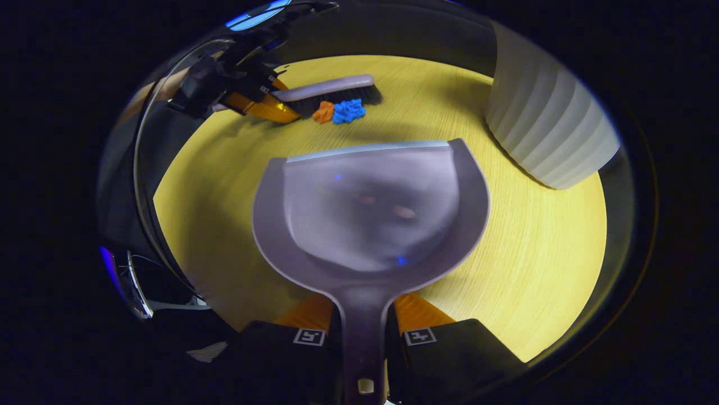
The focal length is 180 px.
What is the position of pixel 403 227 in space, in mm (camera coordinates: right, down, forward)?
(38, 21, 156)

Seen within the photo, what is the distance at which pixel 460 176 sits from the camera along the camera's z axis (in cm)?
15.4

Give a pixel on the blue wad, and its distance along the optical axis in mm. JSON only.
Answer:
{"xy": [348, 111], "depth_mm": 218}

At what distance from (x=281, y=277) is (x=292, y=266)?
48 mm

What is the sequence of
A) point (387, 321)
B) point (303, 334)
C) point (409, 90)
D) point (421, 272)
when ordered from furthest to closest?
point (409, 90), point (421, 272), point (387, 321), point (303, 334)

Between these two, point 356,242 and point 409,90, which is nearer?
point 356,242

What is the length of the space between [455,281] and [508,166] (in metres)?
0.169

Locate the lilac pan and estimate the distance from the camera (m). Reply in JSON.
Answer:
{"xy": [371, 211], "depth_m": 0.167}

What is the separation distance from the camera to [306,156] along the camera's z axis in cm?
18.7

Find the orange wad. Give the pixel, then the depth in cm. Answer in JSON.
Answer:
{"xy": [323, 111], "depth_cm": 22.0}

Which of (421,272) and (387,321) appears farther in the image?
(421,272)

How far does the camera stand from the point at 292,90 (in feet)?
0.612

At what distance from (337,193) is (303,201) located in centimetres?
3.9

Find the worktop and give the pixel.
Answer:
(533, 253)

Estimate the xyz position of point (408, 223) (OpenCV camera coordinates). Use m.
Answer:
(0.042, 0.016, 0.157)

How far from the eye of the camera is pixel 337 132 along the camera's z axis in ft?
0.731

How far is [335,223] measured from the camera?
16.8cm

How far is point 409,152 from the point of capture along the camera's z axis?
16.9 cm

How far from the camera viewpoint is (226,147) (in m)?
0.272

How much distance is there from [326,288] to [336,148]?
0.151 meters

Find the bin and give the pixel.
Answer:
(547, 135)

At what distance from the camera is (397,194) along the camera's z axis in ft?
0.547
